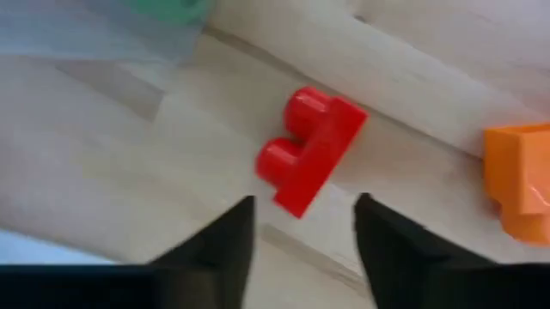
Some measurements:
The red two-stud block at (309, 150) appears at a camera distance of 12.8 cm.
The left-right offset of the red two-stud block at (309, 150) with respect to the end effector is 0.5 cm to the right.
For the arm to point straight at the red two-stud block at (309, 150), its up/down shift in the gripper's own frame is 1.4 cm up.
